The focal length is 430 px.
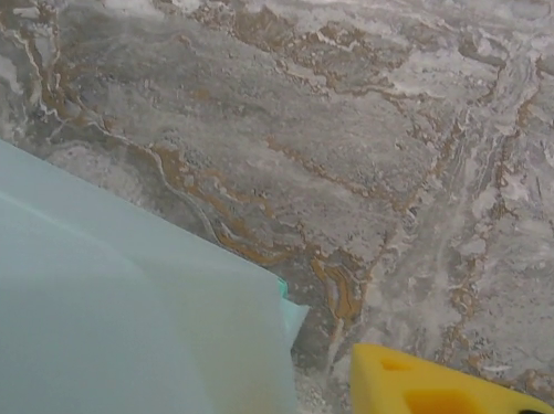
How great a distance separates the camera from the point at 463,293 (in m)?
0.178

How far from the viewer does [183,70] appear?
0.760 feet

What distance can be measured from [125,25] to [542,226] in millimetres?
240

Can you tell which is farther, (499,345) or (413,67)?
(413,67)

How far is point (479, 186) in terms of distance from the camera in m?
0.195

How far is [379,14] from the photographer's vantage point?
237 mm

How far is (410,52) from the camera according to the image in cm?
22.6

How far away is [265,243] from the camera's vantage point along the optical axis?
19.3 centimetres

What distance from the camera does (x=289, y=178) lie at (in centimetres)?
20.4

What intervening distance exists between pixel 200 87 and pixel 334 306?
0.428 ft

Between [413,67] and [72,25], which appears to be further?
[72,25]

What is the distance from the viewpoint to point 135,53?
23.8cm

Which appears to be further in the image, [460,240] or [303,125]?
[303,125]

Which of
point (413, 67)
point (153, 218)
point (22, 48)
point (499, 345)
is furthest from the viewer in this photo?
point (22, 48)

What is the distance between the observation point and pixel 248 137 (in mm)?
214

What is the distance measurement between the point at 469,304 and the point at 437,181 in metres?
0.057

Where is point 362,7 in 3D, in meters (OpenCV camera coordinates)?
(0.048, -0.113, 0.240)

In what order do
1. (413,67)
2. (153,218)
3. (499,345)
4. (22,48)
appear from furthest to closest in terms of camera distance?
(22,48)
(413,67)
(153,218)
(499,345)

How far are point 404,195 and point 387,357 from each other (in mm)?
124

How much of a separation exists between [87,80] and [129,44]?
1.20 inches

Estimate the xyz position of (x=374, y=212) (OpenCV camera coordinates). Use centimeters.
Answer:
(4.4, 0.2, 19.5)

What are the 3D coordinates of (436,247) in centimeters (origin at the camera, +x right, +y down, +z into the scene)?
(7.0, 1.8, 18.6)

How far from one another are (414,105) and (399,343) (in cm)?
11.6
